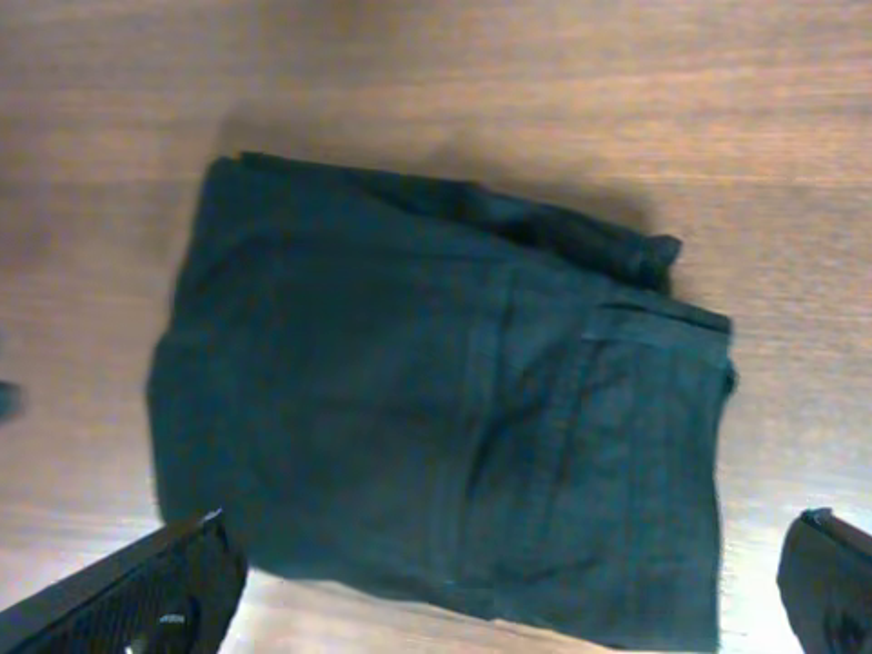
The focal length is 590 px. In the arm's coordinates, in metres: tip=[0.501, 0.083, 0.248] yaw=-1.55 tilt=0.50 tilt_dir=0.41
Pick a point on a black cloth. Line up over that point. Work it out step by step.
Black cloth: at (440, 382)
Spot straight below the gripper: (590, 415)
Error right in the image ≈ -0.070 m
Error up in the image ≈ 0.013 m
Image right, in the arm's axes = (cos(yaw), sin(yaw)) = (cos(-1.55), sin(-1.55)) = (0.021, -1.000)
Image up, in the arm's axes = (-sin(yaw), cos(yaw)) = (1.000, 0.021)
Move = error right × image right + error up × image up = -0.070 × (0.021, -1.000) + 0.013 × (1.000, 0.021) = (0.012, 0.070) m
Goal = tip + move = (0.501, 0.083) + (0.012, 0.070) = (0.513, 0.153) m
Length of the move = √(0.012² + 0.070²) = 0.071 m
Lined up to begin with (within 0.02 m)? 0.071 ≥ 0.02, so no
